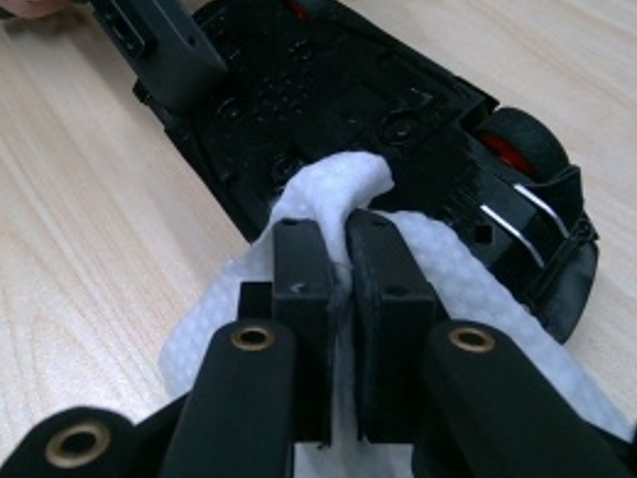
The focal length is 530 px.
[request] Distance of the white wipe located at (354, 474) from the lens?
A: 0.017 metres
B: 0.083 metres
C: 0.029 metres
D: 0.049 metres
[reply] B: 0.083 metres
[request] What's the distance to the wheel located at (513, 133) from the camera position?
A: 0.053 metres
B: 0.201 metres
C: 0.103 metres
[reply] C: 0.103 metres
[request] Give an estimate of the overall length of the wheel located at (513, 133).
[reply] 0.018 metres.
